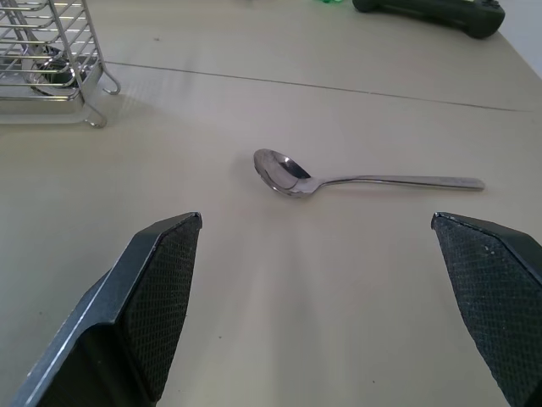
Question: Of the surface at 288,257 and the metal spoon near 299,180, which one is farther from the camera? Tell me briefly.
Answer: Farther: the metal spoon near 299,180

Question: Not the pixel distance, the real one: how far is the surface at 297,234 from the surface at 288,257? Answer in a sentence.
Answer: The distance is about 1.8 cm.

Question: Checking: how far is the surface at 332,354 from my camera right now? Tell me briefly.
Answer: Roughly 15.9 cm.

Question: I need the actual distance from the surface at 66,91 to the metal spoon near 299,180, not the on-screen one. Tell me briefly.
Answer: About 19.9 cm apart.

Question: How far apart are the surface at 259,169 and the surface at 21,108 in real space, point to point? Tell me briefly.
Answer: Somewhere around 20.2 cm.

